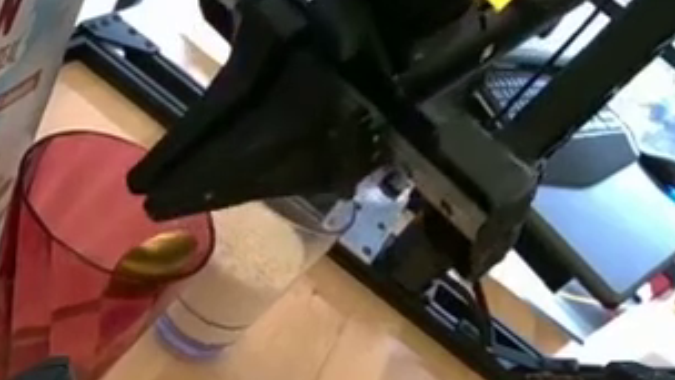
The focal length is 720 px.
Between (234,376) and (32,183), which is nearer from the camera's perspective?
(32,183)

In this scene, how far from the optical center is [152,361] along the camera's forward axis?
0.452 m

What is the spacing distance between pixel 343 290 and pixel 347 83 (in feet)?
1.277

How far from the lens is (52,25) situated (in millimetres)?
285

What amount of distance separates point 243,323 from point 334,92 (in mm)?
237

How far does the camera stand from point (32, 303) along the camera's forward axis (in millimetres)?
298

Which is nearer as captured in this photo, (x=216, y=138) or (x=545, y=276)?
(x=216, y=138)

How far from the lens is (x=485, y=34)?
263 mm

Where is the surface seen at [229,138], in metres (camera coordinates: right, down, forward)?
(-0.040, -0.018, 0.264)

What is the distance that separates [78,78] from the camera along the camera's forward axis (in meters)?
0.638

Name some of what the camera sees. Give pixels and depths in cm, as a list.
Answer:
- red tumbler [69,267]: 28.3 cm
- small gold spoon [158,256]: 31.1 cm

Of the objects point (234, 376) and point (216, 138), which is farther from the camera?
point (234, 376)

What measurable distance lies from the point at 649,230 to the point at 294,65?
933 millimetres

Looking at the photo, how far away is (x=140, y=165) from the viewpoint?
26.8 cm

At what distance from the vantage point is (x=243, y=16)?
10.95 inches

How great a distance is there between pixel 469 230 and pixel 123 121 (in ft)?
1.476

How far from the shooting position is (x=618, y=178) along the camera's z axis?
1.173m

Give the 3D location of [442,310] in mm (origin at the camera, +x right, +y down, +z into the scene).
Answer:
(97, 113, 679)
